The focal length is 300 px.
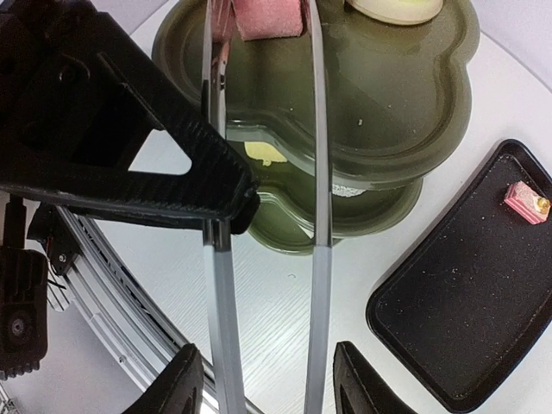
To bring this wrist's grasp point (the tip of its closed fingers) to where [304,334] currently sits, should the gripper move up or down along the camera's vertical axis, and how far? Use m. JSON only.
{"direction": "down", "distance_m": 0.110}

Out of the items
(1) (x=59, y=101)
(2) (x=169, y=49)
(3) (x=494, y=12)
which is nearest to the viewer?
(1) (x=59, y=101)

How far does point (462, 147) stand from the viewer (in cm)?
35.4

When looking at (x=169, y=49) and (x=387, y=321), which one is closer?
(x=169, y=49)

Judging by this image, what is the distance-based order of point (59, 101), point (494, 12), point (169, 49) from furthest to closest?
point (494, 12), point (169, 49), point (59, 101)

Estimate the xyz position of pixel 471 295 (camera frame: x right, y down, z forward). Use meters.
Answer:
(0.268, 0.117, 0.320)

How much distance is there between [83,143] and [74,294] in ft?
1.50

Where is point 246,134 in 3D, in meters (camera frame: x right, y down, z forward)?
(-0.011, -0.034, 0.135)

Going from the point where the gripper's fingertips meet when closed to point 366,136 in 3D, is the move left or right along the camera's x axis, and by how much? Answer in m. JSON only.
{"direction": "right", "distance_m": 0.047}

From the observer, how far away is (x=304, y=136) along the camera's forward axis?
135 mm

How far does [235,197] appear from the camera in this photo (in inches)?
2.91

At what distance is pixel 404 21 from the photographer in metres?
0.14

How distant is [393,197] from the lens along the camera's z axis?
0.764 ft

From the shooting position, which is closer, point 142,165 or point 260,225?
point 260,225

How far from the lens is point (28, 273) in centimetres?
9.0

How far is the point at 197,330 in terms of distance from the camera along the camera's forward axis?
0.38 meters

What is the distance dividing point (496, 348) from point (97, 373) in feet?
2.01

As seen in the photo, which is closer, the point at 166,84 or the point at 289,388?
the point at 166,84

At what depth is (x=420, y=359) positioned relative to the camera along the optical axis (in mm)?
319

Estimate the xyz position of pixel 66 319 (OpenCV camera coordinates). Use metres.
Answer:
(-0.355, 0.196, 0.410)

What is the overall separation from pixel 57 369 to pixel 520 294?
77.9 centimetres

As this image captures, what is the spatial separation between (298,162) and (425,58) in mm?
98

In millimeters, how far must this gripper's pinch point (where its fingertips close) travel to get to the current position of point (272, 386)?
316

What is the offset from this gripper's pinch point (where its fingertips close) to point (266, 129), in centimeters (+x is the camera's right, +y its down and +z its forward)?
(-0.1, -8.7, 3.8)

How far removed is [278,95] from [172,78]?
0.06 metres

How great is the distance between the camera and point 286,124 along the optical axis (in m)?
0.14

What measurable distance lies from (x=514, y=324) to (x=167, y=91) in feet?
1.57
